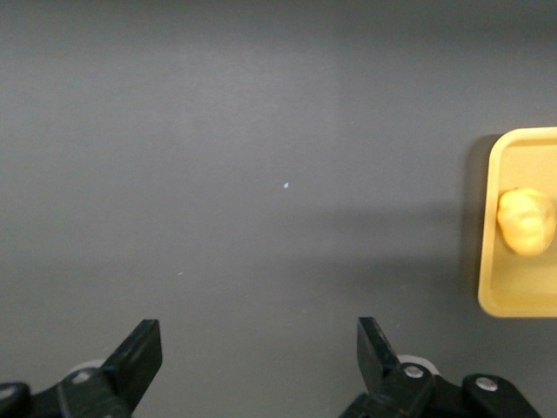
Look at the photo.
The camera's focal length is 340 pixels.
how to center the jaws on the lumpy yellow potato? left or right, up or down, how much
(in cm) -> 32.1 centimetres to the right, 2.8 centimetres up
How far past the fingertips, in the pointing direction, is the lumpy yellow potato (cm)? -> About 26.3 centimetres
